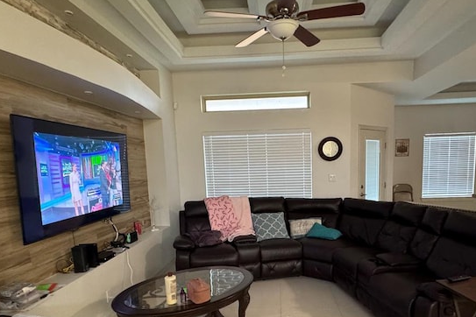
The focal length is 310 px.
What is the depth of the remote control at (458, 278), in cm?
215.2
